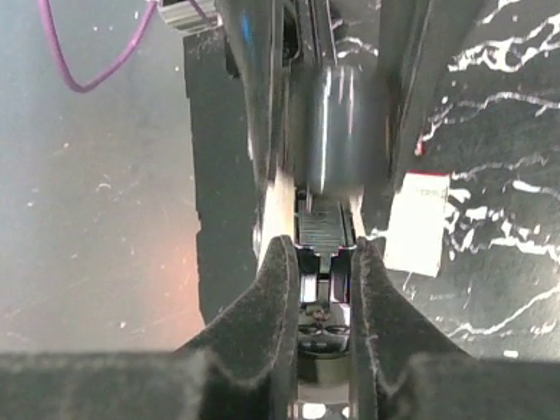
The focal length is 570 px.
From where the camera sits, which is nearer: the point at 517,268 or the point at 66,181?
the point at 517,268

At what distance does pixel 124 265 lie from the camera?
501 millimetres

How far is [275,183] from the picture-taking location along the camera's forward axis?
149mm

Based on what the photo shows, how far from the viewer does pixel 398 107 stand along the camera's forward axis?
124 mm

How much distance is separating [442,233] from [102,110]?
13.34 inches

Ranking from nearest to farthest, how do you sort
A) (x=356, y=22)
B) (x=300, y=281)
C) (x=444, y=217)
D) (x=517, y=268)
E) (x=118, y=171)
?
(x=300, y=281) < (x=517, y=268) < (x=444, y=217) < (x=356, y=22) < (x=118, y=171)

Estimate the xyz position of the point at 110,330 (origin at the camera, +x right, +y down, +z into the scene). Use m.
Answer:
(-0.141, 0.100, 0.492)

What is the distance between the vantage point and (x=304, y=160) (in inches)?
4.78

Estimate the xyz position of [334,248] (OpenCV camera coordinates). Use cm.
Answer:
(1.3, 0.9, 13.1)

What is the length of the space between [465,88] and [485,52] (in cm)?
3.4

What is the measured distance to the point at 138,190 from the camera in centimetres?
51.2

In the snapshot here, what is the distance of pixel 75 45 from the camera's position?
58.0 cm

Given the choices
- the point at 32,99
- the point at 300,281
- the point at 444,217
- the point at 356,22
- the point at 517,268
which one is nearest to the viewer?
the point at 300,281

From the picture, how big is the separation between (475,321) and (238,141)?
0.241 meters

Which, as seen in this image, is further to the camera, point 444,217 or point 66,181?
point 66,181

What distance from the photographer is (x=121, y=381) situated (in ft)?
0.113

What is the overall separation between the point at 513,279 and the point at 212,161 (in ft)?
0.857

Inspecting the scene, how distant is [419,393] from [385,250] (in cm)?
38.8

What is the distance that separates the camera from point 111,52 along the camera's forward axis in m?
0.560

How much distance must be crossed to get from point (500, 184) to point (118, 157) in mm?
334

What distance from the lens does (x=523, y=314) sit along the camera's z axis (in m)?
0.376

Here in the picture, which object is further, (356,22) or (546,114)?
(356,22)

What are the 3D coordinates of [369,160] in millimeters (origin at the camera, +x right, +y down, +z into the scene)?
(19, -11, 119)
